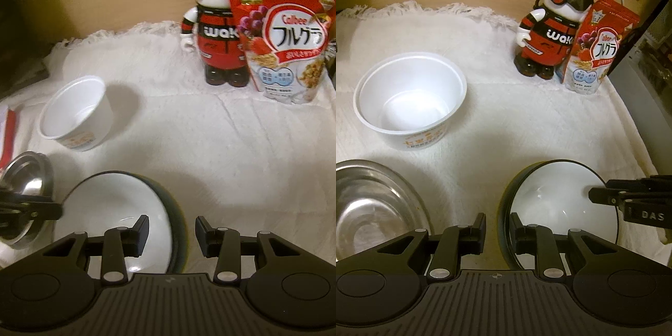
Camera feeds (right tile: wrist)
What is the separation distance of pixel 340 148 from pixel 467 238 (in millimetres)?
264

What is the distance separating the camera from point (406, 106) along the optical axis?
27.4 centimetres

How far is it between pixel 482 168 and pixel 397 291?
0.766 feet

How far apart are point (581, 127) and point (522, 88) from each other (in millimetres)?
143

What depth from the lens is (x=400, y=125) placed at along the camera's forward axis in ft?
0.854

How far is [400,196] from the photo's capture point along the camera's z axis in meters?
0.180

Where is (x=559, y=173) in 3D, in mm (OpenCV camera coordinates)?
(58, 6, 197)

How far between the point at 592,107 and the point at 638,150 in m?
0.153

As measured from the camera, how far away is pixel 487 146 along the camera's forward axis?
0.954 feet

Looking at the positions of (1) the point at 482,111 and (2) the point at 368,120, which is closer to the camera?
(2) the point at 368,120

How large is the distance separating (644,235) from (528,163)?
0.300 m

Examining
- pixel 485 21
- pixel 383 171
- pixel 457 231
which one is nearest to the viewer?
pixel 457 231

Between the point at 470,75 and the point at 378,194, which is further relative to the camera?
the point at 470,75

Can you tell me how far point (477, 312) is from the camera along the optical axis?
0.042m

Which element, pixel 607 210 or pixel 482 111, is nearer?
pixel 607 210

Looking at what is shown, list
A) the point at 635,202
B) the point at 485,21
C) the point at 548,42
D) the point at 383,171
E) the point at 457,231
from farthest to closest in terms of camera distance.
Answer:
the point at 485,21
the point at 548,42
the point at 383,171
the point at 635,202
the point at 457,231

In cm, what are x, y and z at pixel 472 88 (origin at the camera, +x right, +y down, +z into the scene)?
(-5.6, -14.3, 32.6)

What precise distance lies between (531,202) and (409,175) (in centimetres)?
16.3

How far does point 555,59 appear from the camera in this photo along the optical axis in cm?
33.3

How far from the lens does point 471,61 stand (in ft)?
1.100

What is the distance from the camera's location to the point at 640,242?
303 millimetres

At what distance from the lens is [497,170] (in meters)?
0.281

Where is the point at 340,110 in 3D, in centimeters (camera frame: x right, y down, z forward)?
(-26.7, -9.6, 22.2)
